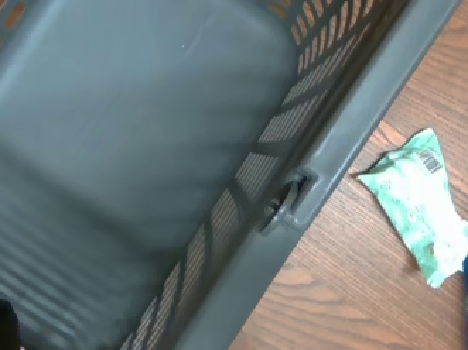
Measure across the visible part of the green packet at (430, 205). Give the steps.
True size ≈ 12.2 cm
Edge pixels: (393, 151), (465, 257)
Apparent size = √((465 - 393)² + (257 - 151)²) = 128 px
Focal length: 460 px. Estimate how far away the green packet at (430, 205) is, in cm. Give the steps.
Depth = focal length · true size / apparent size = 460 · 12.2 / 128 = 43.8 cm
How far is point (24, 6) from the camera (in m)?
0.40
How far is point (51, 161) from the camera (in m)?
0.42
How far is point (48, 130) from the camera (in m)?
0.42
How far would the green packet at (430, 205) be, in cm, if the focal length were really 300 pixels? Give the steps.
Depth = focal length · true size / apparent size = 300 · 12.2 / 128 = 28.6 cm
